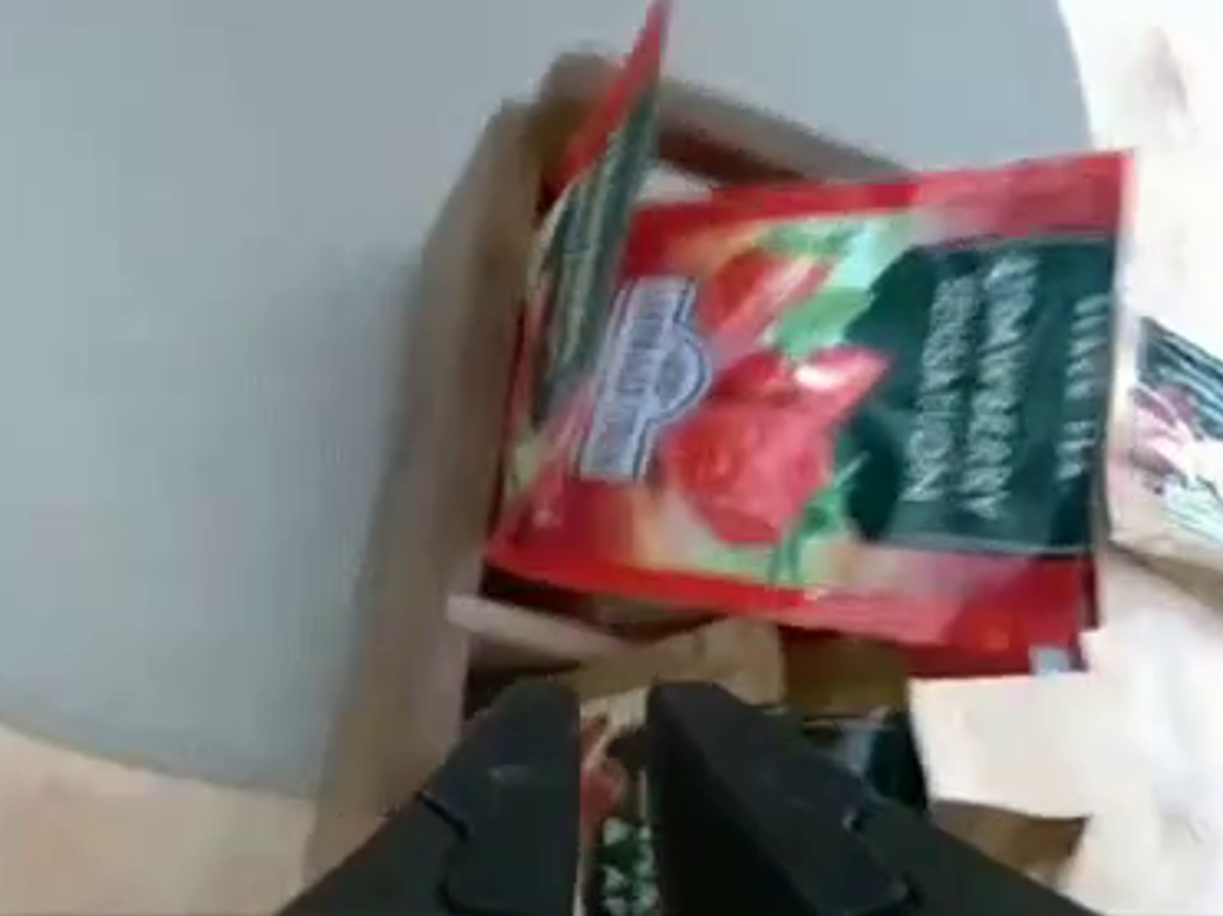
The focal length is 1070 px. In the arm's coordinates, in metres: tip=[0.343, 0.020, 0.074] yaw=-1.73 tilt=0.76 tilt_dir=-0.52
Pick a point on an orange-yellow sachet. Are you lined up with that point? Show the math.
Orange-yellow sachet: at (624, 914)
Spot straight below the gripper: (421, 774)
Gap right in the picture ≈ 0.005 m
Gap up in the picture ≈ -0.021 m
Picture right, in the arm's axes = (cos(yaw), sin(yaw)) = (cos(-1.73), sin(-1.73)) = (-0.159, -0.987)
Picture up, in the arm's axes = (-sin(yaw), cos(yaw)) = (0.987, -0.159)
Move = gap right * picture right + gap up * picture up = 0.005 * (-0.159, -0.987) + (-0.021) * (0.987, -0.159) = (-0.022, -0.002) m
Goal = tip + move = (0.343, 0.020) + (-0.022, -0.002) = (0.321, 0.018) m
Distance to move = sqrt((-0.022)^2 + (-0.002)^2) = 0.022 m
Lined up (within 0.02 m)? 0.022 >= 0.02, so no
